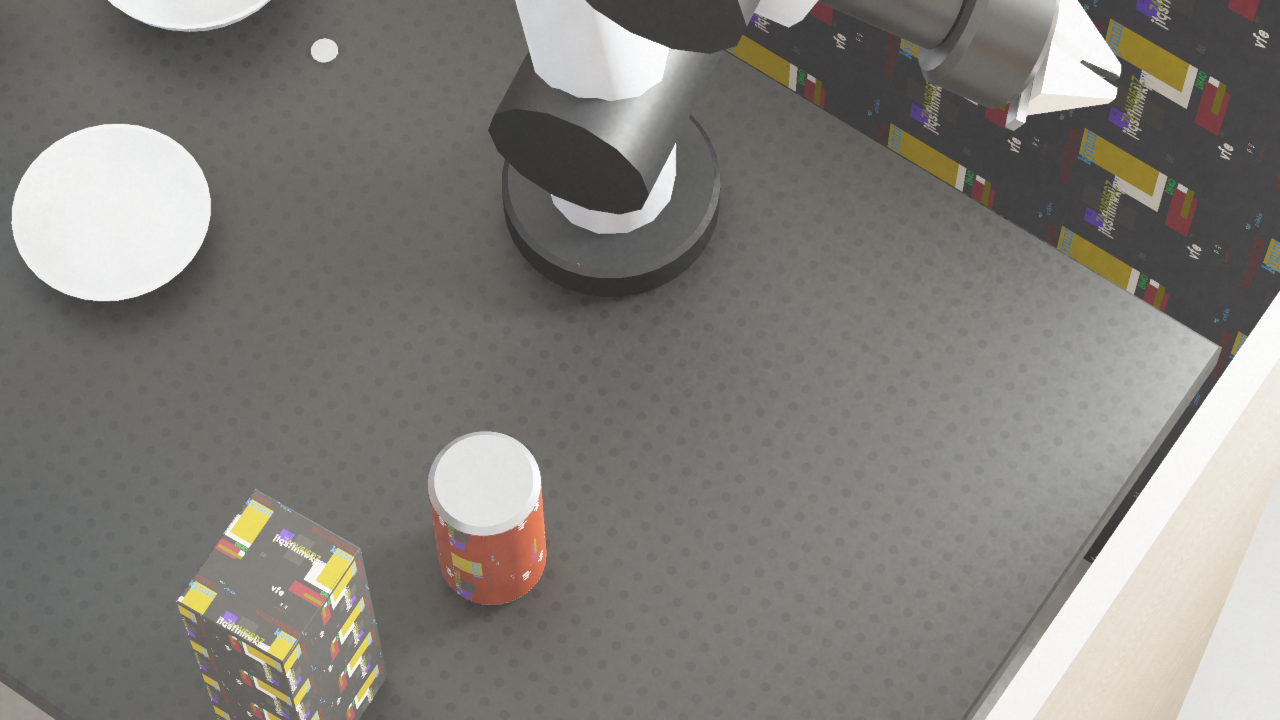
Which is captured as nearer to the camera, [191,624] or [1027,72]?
[1027,72]

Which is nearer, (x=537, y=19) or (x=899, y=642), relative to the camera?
(x=537, y=19)

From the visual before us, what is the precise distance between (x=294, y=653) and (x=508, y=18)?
0.56 metres

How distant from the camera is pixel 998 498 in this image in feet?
7.09

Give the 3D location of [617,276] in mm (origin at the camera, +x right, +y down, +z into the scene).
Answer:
(-14, -52, 2191)

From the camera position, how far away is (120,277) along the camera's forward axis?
2.22m

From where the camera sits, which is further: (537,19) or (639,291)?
(639,291)

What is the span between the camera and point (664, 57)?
6.773 feet

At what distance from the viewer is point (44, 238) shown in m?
2.23

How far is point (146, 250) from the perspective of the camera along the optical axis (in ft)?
7.32

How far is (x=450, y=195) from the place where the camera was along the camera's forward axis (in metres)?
2.25

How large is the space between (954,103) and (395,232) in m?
0.50

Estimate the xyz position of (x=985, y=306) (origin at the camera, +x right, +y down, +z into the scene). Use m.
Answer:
(0.219, -0.034, 2.217)

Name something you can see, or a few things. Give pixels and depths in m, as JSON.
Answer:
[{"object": "coin", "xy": [324, 51], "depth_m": 2.294}, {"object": "can", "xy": [488, 517], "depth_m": 2.026}]

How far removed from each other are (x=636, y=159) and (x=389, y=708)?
0.36m

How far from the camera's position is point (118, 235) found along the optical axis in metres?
2.24

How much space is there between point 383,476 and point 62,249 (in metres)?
0.26

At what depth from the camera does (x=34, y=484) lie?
216.9 centimetres
